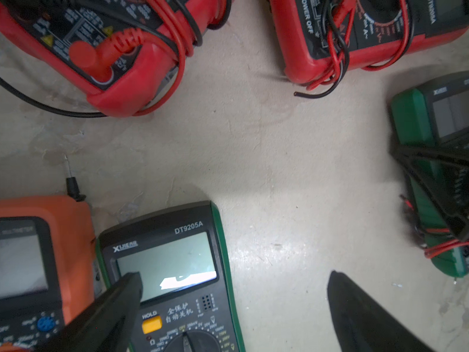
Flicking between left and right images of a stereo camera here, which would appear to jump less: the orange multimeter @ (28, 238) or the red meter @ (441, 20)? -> the red meter
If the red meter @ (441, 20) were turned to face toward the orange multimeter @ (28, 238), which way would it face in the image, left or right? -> left
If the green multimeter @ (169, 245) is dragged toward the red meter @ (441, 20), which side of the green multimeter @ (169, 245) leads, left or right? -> right
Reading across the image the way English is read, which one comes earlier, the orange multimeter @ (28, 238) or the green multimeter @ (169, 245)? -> the orange multimeter
